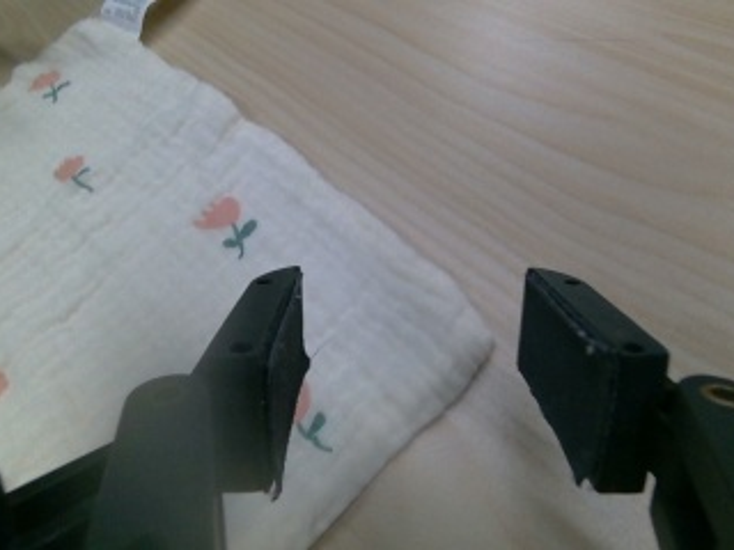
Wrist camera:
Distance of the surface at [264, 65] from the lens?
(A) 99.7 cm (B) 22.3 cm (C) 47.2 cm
B
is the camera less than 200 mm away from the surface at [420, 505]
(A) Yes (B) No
A
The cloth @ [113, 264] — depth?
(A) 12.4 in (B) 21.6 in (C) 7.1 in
C
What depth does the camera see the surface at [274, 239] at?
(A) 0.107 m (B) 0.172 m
B
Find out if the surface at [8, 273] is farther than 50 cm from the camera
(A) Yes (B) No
B
